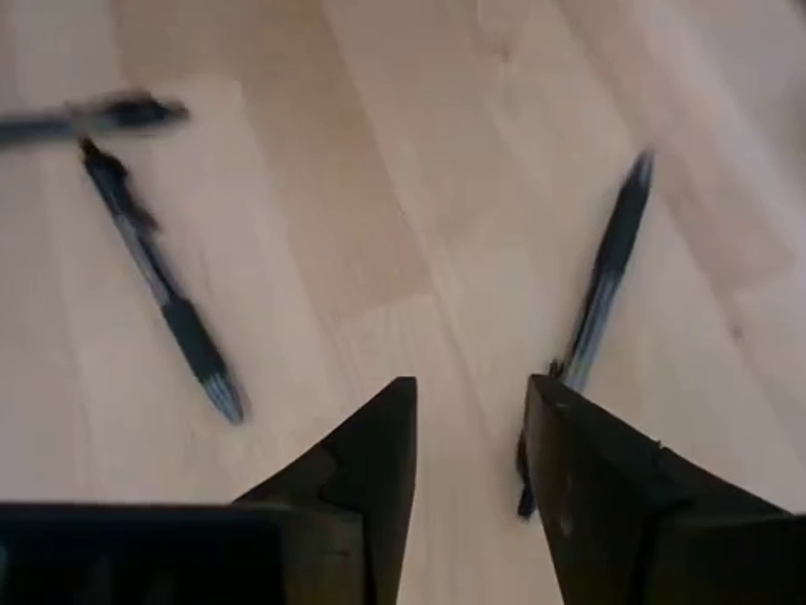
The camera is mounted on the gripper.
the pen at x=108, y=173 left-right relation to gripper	left
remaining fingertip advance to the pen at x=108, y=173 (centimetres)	13.6
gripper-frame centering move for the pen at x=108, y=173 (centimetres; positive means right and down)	[-14.4, -3.1]
